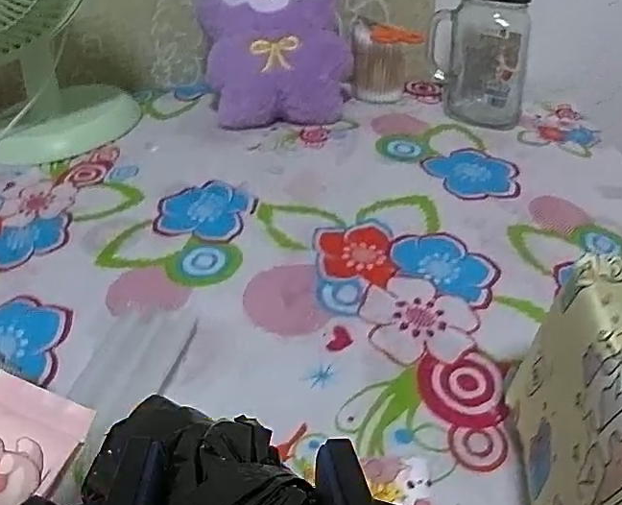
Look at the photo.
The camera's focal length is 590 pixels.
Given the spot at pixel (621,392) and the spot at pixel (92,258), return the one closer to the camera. spot at pixel (621,392)
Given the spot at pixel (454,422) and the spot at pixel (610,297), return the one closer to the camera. spot at pixel (610,297)
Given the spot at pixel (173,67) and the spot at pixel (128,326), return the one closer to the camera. spot at pixel (128,326)
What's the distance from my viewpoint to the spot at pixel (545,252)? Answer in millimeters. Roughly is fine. 385
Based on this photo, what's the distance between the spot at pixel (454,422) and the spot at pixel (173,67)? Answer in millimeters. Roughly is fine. 538
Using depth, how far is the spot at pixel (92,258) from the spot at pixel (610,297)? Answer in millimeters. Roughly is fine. 315
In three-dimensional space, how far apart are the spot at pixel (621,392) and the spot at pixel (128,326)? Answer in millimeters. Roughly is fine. 260
